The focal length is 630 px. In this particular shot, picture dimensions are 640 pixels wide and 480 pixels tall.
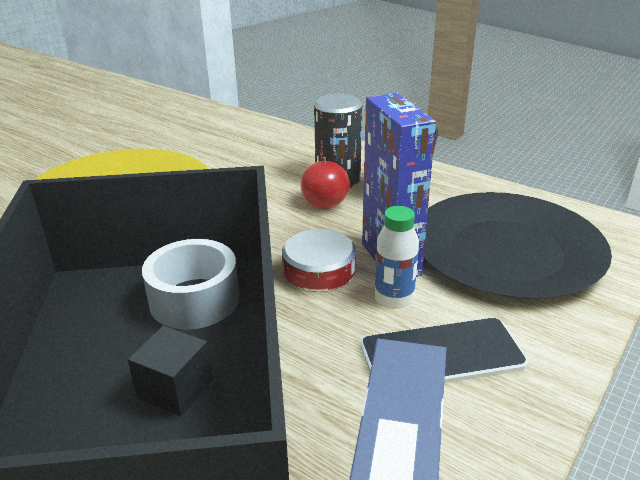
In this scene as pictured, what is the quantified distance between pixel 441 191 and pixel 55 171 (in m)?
0.561

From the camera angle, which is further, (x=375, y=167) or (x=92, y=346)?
(x=375, y=167)

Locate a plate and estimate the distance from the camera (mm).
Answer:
(515, 245), 771 mm

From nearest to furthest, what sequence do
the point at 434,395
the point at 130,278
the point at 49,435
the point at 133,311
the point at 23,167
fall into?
the point at 434,395 → the point at 49,435 → the point at 133,311 → the point at 130,278 → the point at 23,167

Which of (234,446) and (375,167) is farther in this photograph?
(375,167)

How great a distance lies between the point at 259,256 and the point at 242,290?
0.067 m

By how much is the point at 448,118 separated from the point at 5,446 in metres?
2.399

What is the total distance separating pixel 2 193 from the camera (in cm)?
90.9

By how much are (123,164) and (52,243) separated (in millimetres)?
266

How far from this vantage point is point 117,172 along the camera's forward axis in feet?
3.103

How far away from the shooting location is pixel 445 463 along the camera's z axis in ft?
1.687

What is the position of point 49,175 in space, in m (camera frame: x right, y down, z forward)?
(-0.392, -0.093, 0.914)

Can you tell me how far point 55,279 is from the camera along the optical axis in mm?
728

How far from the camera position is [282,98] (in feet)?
10.366

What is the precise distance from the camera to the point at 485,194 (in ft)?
2.783

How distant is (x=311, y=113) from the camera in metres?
2.989

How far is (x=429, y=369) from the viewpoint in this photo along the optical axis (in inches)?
13.34

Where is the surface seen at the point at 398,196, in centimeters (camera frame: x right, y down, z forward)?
(8.2, -4.5, 65.6)
